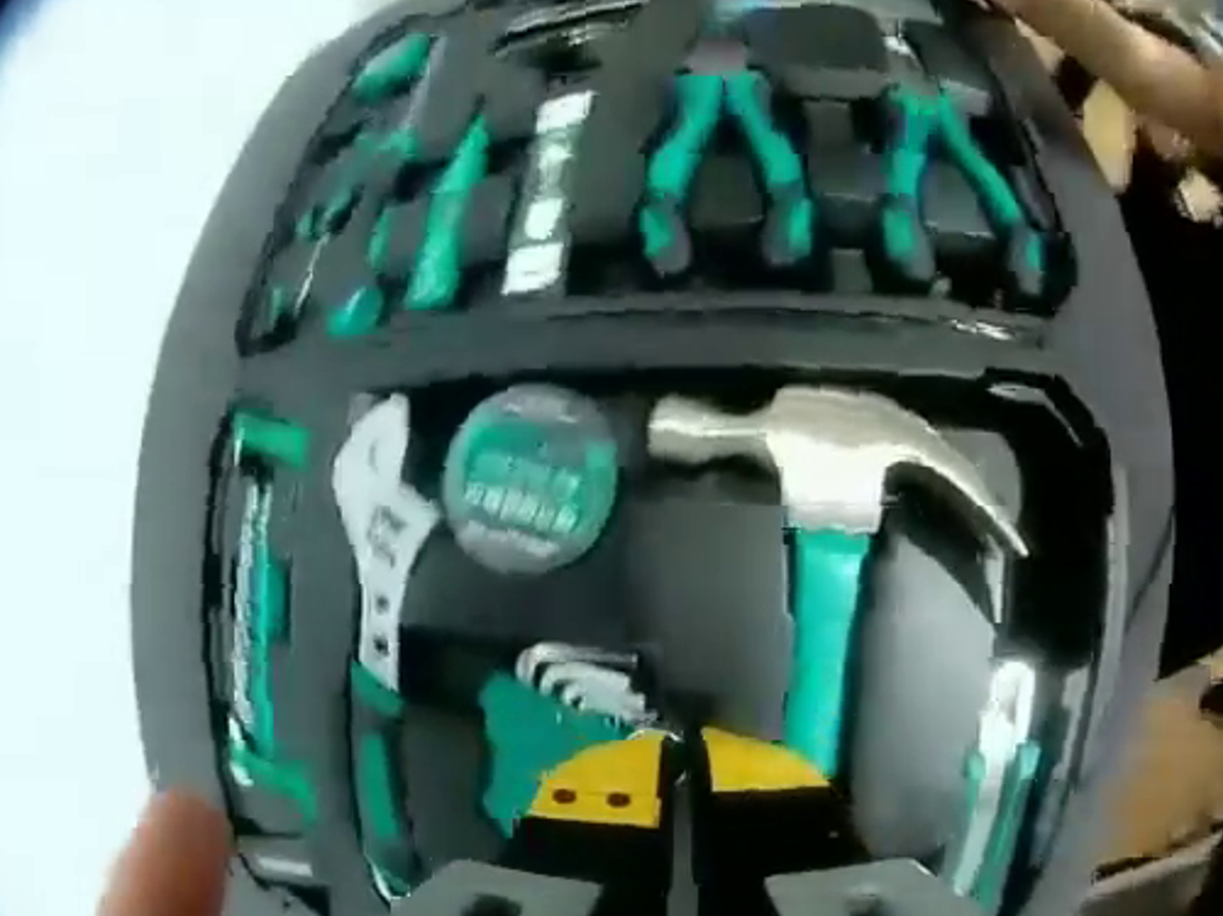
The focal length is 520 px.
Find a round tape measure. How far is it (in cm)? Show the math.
Pixel: (530, 479)
Opposite edges: (529, 384), (529, 572)
Size in the image = 572 - 384 = 188 px
True size ≈ 5.4 cm
Distance from the camera = focal length × true size / size in the image = 520 × 5.4 / 188 = 14.9 cm
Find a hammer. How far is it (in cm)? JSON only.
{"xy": [828, 443], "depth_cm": 13.4}
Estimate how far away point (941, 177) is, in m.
0.14
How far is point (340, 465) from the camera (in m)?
0.16
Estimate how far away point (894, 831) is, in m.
0.12
